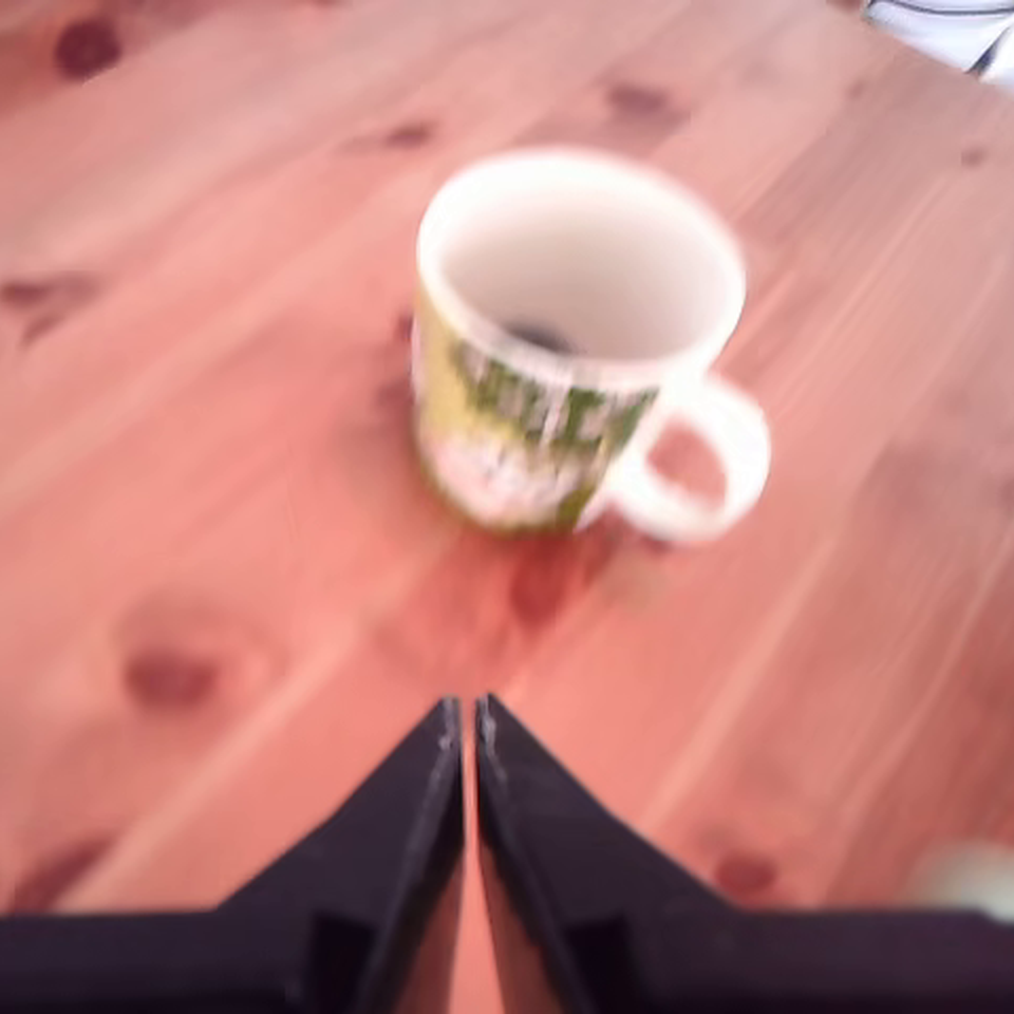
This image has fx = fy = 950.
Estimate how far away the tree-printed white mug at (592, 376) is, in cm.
26.3
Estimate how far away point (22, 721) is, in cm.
23.7
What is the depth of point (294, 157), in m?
0.367
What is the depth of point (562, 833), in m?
0.088
